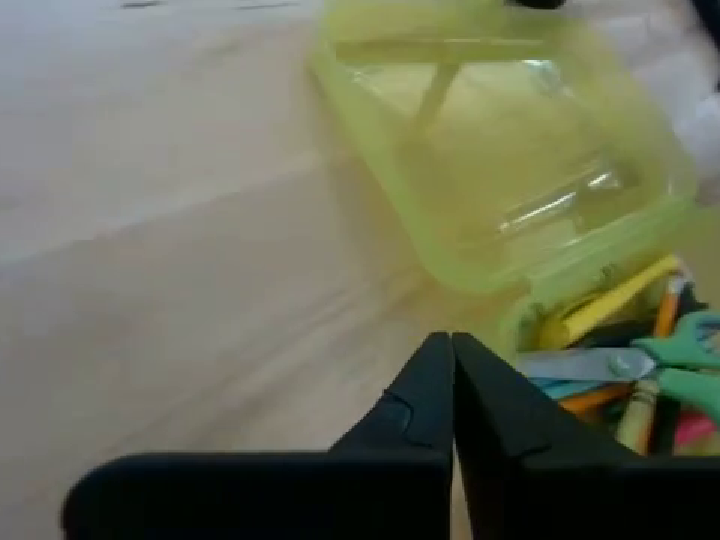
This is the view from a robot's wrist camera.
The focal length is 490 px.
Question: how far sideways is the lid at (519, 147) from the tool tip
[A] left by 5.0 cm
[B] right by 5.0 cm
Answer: B

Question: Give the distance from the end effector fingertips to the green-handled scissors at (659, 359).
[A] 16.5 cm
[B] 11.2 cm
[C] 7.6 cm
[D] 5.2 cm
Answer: A

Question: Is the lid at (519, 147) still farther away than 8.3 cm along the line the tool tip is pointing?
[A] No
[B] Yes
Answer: B

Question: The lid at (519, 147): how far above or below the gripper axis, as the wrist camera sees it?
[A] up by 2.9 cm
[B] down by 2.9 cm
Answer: A

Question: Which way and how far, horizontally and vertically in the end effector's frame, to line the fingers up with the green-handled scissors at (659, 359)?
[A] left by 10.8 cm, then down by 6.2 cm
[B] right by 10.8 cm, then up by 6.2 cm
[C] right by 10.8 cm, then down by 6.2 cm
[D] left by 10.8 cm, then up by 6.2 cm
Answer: C

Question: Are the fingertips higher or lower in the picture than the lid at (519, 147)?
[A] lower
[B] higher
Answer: A

